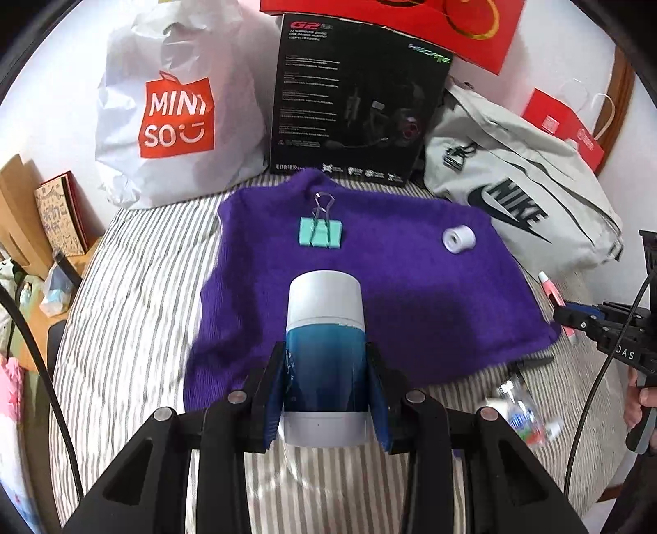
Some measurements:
Question: I'm trying to figure out if the striped bed near 135,287 or the small white roll near 458,240 is closer to the camera. Which? Format: JSON
Answer: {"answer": "striped bed"}

Question: Range to the black headset box near 353,102 in meters? Format: JSON
Answer: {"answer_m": 0.250}

Question: Length of the straight line joining the small white roll near 458,240 and the white Miniso bag near 176,107 in meters? Format: JSON
Answer: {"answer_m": 0.337}

Question: How far back from the lens is the purple cloth near 410,295 in meters? Format: JSON
Answer: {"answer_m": 0.239}

Question: If I'm looking through this camera, how far away is the white Miniso bag near 176,107 in meters? Format: JSON
Answer: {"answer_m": 0.160}

Question: How much distance separates the camera from the teal binder clip near 321,233 in meters? Format: JSON
Answer: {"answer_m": 0.250}

Question: Tell me the distance from the viewpoint to pixel 357,239. [meters] Format: JSON
Answer: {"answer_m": 0.271}

